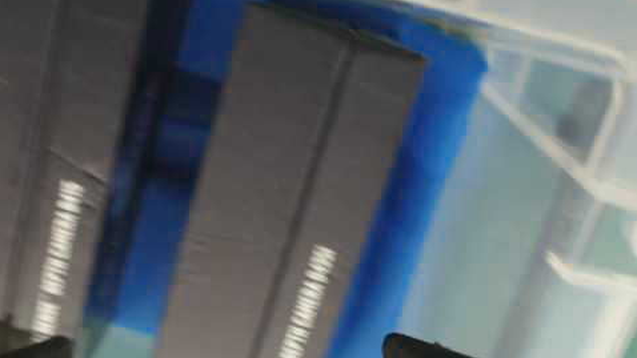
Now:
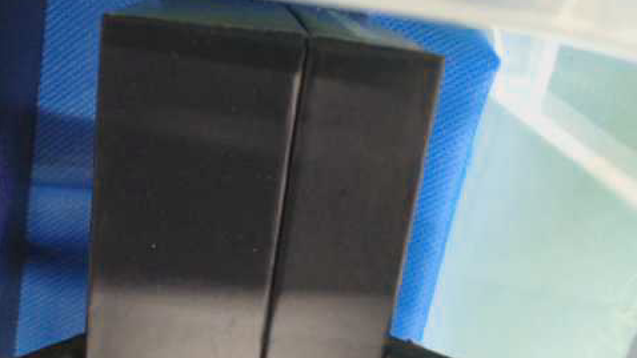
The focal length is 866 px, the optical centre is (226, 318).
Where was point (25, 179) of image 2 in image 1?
[160, 114]
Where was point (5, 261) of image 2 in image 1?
[142, 165]
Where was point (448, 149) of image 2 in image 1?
[445, 122]
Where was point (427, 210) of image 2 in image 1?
[428, 165]
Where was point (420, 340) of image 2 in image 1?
[416, 260]
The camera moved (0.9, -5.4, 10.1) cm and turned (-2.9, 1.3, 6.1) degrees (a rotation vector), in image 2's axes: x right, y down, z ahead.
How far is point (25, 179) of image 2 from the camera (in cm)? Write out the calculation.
In image 1: (160, 114)
Lens distortion: small
With the camera's turn undone = (160, 114) rotated by (2.9, -1.3, -6.1) degrees = (115, 76)
Parallax in y = 76 - 179 = -103 px
Pixels from centre = 76 - 318 = -242 px
Depth = (focal length × move down - pixels from centre × move ahead) / parallax = (866 × (-5.4) - (-242) × 10.1) / (-103) = (-4676.4 - (-2444.2)) / (-103) = -2232.2 / (-103) = 21.7 cm
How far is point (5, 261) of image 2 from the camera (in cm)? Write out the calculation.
In image 1: (142, 165)
Lens distortion: small
With the camera's turn undone = (142, 165) rotated by (2.9, -1.3, -6.1) degrees = (103, 130)
Parallax in y = 130 - 261 = -131 px
Pixels from centre = 130 - 318 = -188 px
Depth = (focal length × move down - pixels from centre × move ahead) / parallax = (866 × (-5.4) - (-188) × 10.1) / (-131) = (-4676.4 - (-1898.8)) / (-131) = -2777.6 / (-131) = 21.2 cm
